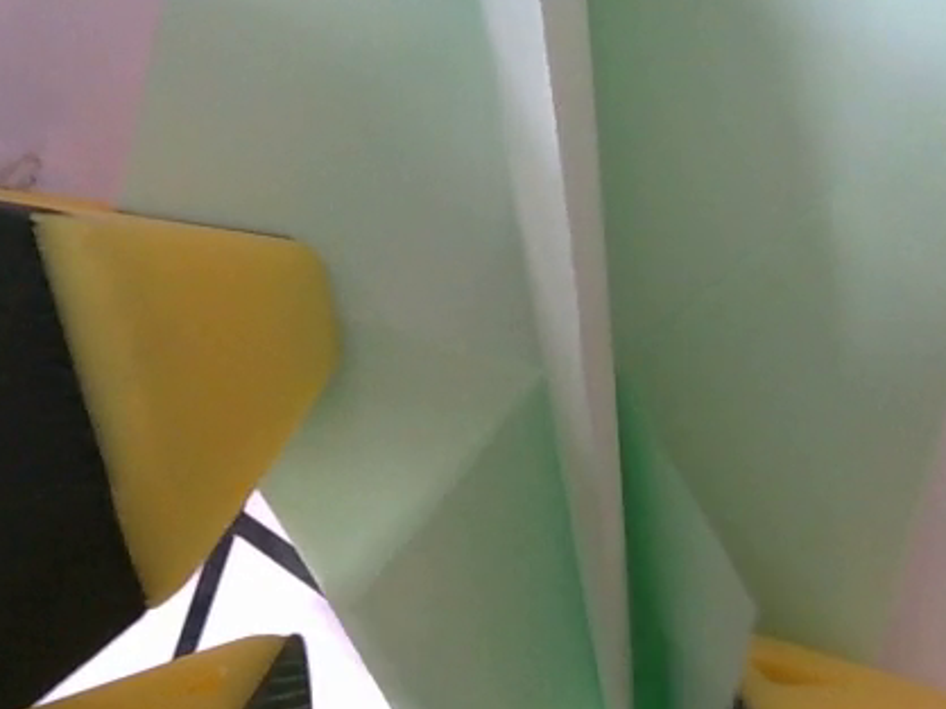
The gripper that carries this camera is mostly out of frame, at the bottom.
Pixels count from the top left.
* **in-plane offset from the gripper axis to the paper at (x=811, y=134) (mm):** right by 33 / up by 51
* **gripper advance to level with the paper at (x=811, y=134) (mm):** 25
